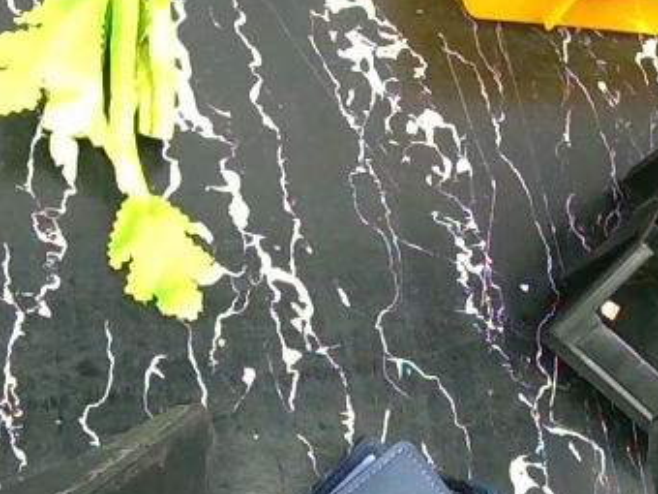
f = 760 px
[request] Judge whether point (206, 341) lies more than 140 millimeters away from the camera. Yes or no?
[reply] Yes
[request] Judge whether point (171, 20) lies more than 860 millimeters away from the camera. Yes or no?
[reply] No
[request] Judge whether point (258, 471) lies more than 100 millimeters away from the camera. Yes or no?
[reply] Yes
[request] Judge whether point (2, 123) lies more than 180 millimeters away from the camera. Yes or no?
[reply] Yes
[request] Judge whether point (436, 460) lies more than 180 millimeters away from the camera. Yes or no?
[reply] Yes
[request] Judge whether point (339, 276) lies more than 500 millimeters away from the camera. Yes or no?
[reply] No
